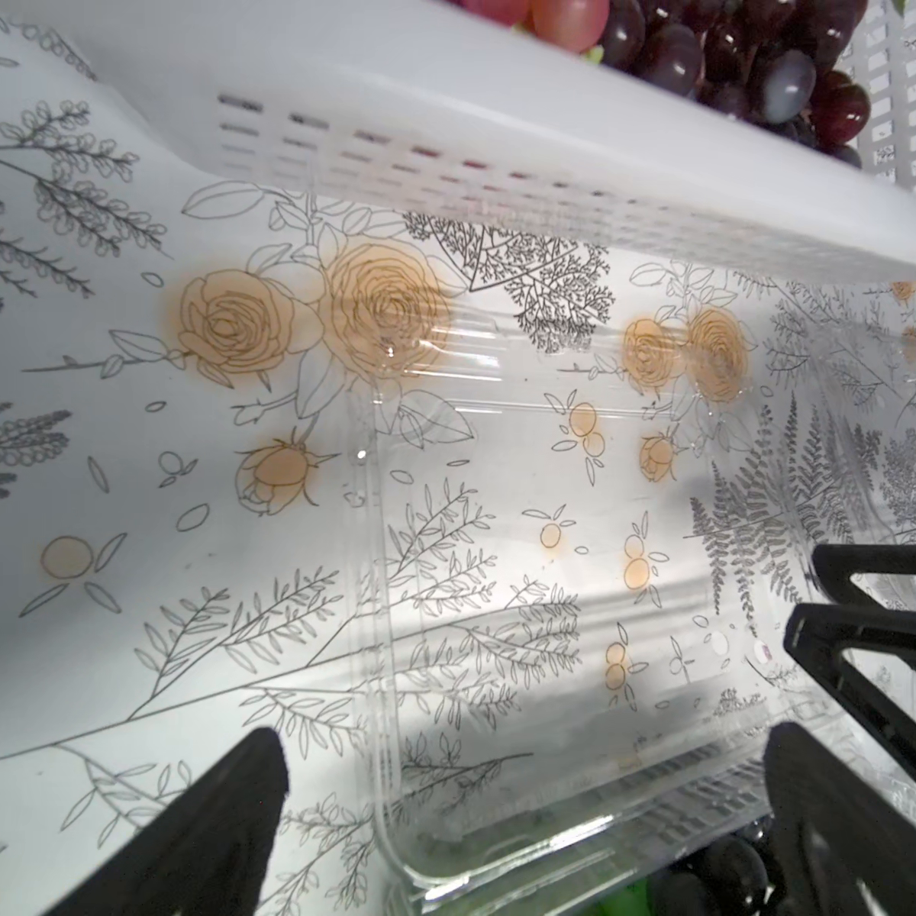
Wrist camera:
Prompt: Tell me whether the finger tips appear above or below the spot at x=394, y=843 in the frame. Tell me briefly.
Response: In the frame, the finger tips are above the spot at x=394, y=843.

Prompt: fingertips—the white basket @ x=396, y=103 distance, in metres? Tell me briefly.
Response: Around 0.096 metres to the white basket.

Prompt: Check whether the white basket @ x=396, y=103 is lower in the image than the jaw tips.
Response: No.

